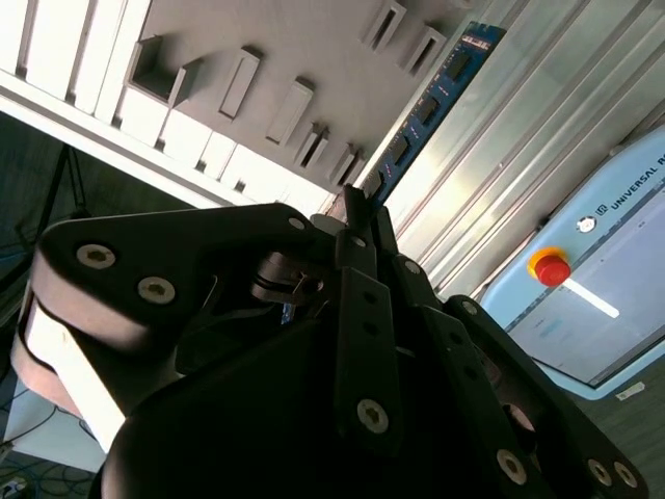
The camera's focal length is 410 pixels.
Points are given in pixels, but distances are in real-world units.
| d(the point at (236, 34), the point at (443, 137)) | 7.5in |
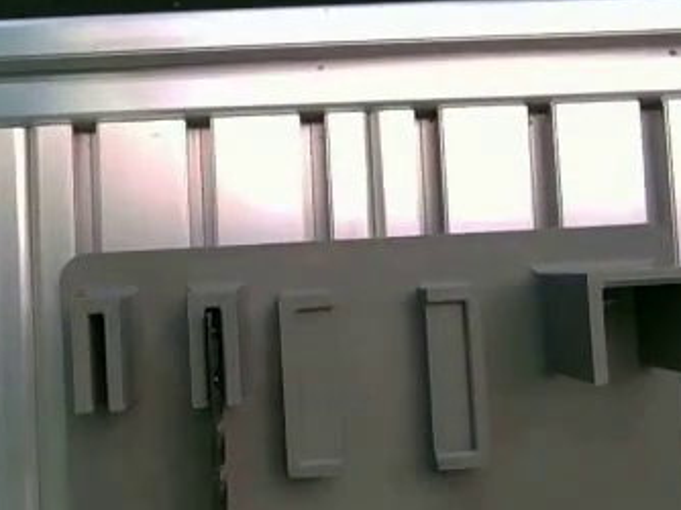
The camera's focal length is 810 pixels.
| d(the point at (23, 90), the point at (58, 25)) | 1.0in |
